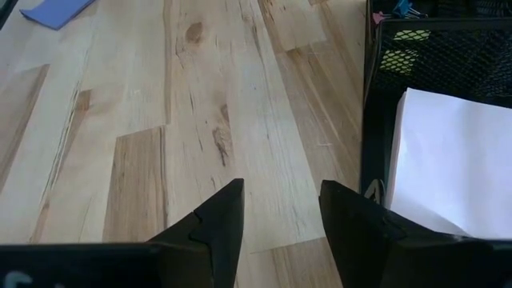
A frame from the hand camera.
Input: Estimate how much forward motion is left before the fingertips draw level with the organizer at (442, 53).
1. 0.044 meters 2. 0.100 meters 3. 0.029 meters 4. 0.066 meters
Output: 1
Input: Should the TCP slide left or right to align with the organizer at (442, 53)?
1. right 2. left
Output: 1
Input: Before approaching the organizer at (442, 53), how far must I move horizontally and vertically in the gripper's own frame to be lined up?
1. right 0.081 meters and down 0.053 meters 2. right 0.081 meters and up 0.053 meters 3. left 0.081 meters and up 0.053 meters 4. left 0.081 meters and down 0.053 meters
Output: 2
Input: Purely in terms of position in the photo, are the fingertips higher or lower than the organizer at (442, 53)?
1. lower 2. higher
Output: 1
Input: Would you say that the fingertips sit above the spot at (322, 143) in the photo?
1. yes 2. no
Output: 2
